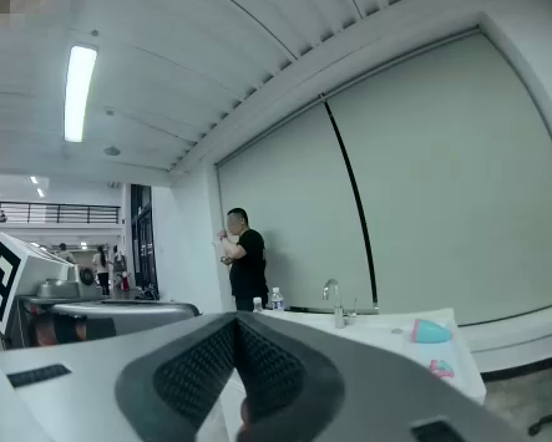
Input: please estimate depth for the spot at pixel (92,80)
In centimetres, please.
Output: Approximately 98.4 cm.
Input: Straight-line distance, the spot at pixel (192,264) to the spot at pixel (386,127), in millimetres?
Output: Approximately 3087 mm.
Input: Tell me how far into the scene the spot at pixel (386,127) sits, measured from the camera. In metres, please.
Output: Approximately 1.460 m.
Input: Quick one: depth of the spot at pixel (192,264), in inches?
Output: Approximately 111.2 in.
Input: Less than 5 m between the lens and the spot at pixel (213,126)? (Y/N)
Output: Y.
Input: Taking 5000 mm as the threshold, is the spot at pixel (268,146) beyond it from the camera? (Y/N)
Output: N.
